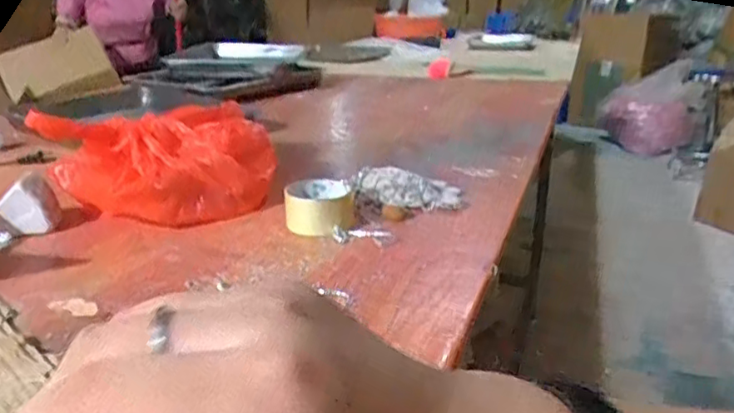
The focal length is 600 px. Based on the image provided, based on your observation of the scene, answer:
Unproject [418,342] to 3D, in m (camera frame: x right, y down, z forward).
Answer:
(0.043, 0.114, 0.504)

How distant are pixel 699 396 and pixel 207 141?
1443mm

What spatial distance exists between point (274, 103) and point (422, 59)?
1085 mm

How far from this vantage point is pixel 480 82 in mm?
2083

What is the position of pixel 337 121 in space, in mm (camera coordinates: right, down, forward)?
(-69, -199, 1416)

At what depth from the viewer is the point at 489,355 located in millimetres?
1855

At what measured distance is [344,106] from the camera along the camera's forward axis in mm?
1379

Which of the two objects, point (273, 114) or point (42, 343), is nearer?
point (42, 343)

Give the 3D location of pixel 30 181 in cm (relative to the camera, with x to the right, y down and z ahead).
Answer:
(-41.0, -3.1, 73.4)

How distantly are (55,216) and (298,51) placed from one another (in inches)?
55.91

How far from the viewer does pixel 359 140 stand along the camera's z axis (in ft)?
4.51

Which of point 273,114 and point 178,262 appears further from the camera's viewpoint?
point 273,114

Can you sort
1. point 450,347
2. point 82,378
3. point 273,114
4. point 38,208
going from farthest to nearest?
point 273,114 → point 38,208 → point 450,347 → point 82,378

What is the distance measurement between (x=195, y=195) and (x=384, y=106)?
24.06 inches

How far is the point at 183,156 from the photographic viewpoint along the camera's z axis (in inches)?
29.15

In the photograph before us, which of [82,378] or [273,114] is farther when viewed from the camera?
[273,114]

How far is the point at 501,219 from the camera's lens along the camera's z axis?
29.53 inches

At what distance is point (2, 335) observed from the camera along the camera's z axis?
49.8cm

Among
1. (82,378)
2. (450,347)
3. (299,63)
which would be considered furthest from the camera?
(299,63)

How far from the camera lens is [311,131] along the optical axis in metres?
1.50

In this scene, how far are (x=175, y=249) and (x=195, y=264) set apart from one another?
4.2cm

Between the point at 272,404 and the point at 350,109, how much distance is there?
125.4cm

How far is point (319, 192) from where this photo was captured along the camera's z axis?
30.34 inches
